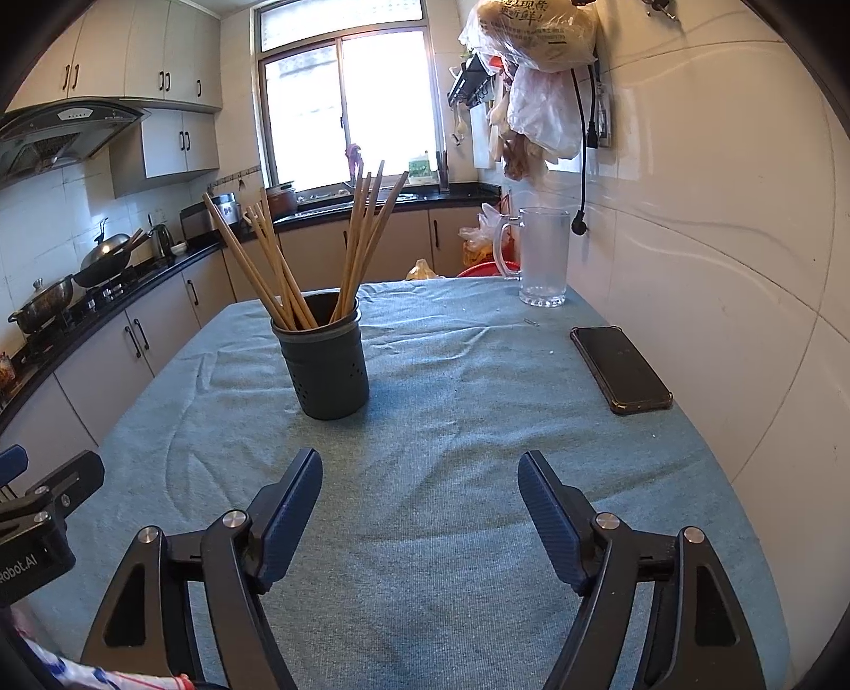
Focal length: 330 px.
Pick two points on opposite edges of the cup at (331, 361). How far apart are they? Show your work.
Real size ≈ 12.4 cm
Edge pixels: (306, 294), (350, 413)
Size in pixels = √((350 - 306)² + (413 - 294)²) = 127 px
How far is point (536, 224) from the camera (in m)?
0.420
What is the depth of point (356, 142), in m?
1.653
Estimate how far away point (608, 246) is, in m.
0.544
